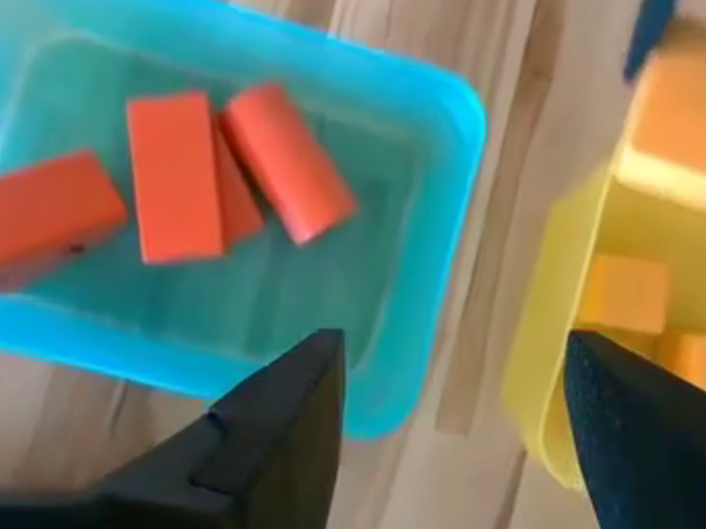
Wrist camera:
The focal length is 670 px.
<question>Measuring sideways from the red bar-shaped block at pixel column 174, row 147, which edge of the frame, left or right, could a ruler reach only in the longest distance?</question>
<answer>right</answer>
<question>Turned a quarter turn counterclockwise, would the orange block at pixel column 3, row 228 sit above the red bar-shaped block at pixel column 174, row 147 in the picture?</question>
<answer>no</answer>
